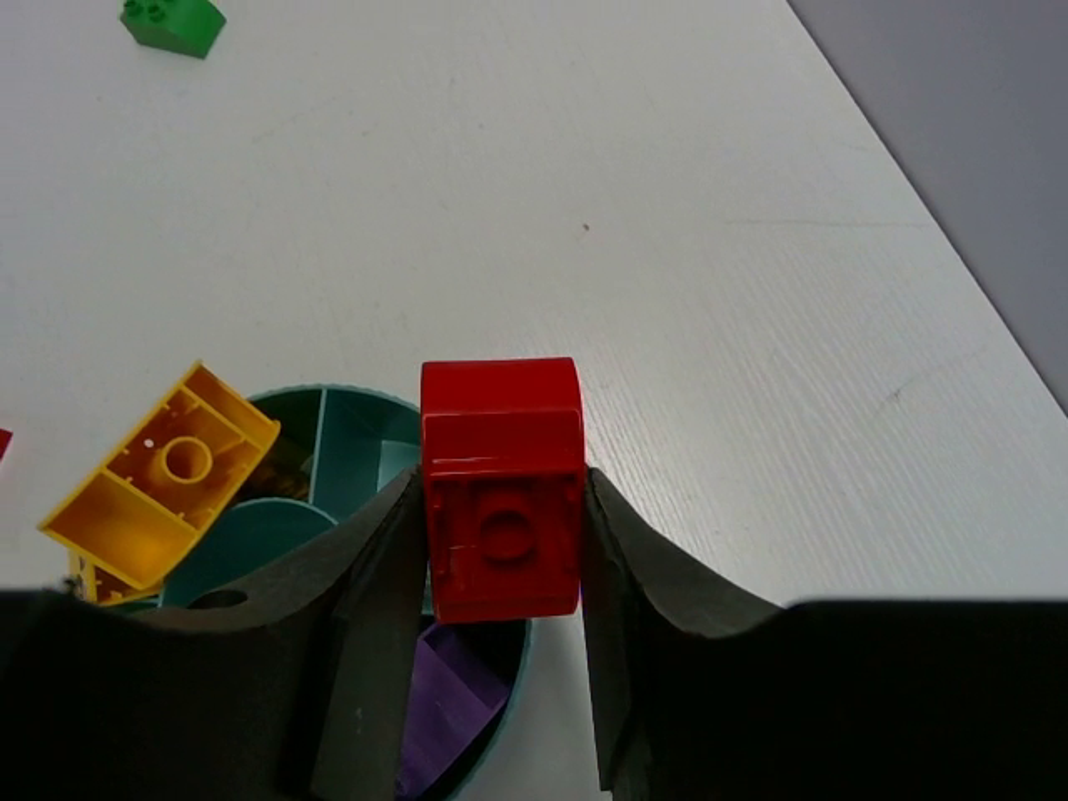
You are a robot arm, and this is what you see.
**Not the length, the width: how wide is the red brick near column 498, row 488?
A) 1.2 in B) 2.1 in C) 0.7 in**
A

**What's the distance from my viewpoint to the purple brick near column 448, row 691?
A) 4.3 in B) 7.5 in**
B

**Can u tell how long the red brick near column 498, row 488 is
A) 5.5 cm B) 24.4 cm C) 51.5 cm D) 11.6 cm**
A

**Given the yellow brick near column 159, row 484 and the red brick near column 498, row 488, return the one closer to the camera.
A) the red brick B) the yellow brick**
A

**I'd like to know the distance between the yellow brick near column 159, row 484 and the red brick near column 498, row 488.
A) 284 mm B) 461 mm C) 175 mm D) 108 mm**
D

